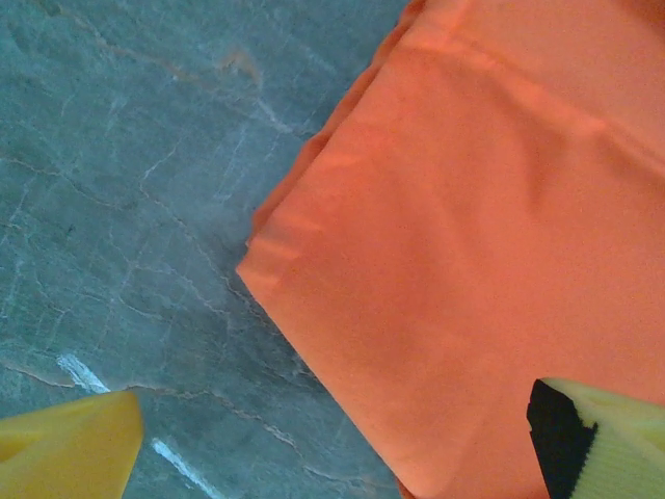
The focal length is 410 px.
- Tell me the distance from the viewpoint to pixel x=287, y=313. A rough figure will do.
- 6 in
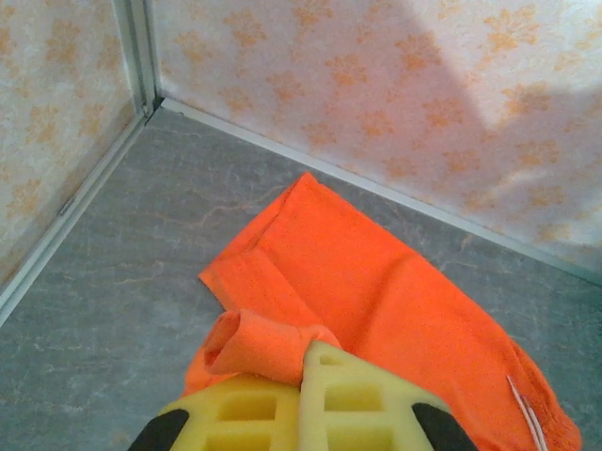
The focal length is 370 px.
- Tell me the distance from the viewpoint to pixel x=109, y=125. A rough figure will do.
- 22 in
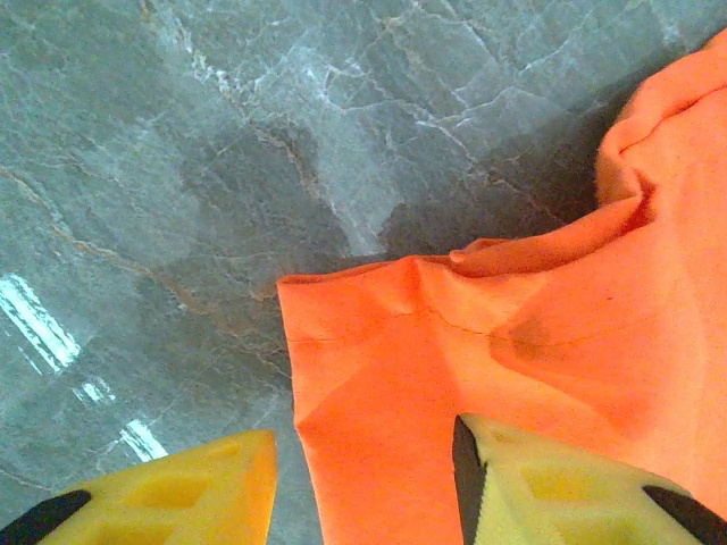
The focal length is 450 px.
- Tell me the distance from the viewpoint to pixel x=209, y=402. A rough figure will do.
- 4 in
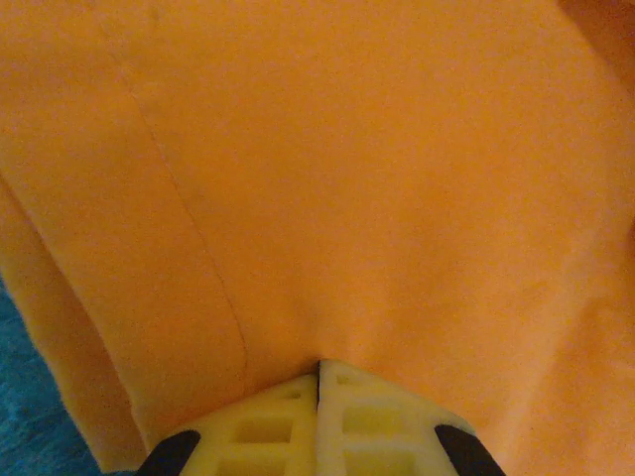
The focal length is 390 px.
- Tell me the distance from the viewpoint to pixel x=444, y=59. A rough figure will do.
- 4 in
